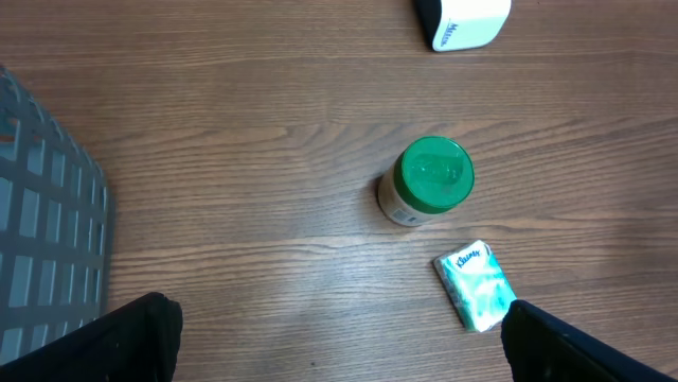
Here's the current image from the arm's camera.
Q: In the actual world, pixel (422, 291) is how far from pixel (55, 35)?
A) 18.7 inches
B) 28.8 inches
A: A
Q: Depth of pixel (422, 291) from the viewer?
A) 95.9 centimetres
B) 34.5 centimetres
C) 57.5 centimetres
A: B
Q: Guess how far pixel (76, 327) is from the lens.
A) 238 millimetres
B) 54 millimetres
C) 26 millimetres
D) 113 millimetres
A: A
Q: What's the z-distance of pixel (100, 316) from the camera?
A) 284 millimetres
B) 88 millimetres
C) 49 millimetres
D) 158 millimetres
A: A
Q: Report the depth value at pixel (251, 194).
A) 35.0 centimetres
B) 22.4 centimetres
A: A
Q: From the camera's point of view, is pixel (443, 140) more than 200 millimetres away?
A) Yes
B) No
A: A
